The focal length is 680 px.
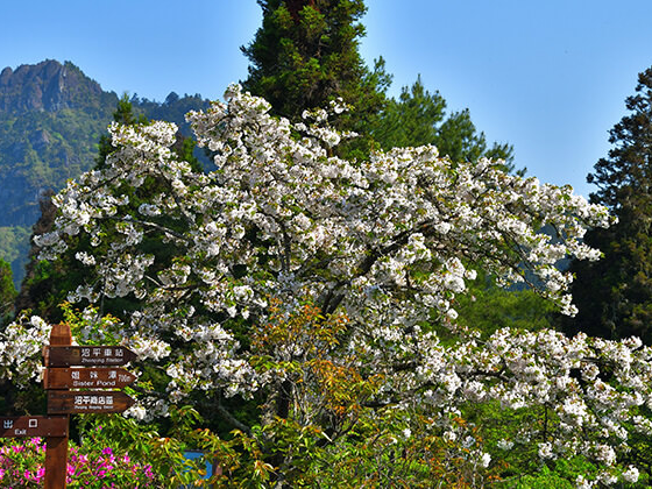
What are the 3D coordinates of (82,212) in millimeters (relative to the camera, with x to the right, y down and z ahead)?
(-2957, -389, 8102)

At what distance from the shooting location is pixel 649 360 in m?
8.79

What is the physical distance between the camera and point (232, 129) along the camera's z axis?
9746 millimetres

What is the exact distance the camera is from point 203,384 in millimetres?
7971

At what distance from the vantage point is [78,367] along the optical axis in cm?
545

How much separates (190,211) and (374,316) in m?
3.12

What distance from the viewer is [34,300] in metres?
21.7

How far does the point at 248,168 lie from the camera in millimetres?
9396

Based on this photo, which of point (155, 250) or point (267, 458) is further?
point (155, 250)

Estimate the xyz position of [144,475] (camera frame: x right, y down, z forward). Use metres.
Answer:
(-2.08, 2.66, 7.72)

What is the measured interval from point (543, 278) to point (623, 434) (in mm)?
1896

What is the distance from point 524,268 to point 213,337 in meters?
4.24

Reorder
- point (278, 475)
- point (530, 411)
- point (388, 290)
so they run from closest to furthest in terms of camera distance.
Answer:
point (278, 475) → point (388, 290) → point (530, 411)

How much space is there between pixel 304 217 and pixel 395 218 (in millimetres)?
1196

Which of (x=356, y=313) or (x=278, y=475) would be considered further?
(x=356, y=313)

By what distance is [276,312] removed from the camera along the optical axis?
7.49 metres

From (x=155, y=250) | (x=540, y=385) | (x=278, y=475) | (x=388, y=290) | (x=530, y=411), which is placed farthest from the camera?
(x=155, y=250)

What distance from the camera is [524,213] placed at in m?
8.79

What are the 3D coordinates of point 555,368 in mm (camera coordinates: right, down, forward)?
(2555, 1381, 7771)

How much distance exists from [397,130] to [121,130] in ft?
39.4

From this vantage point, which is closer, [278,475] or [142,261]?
[278,475]

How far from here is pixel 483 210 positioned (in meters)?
8.42

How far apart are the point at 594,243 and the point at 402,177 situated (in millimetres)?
18605
